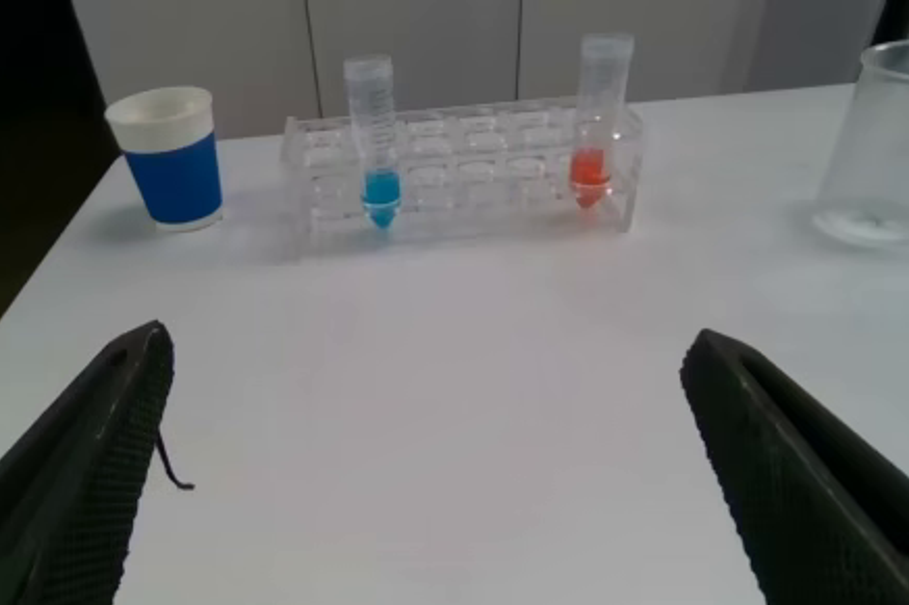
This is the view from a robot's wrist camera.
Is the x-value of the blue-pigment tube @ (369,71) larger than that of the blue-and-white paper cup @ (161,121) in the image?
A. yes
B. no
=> A. yes
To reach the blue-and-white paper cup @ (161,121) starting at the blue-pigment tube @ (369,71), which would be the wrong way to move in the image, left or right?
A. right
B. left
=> A. right
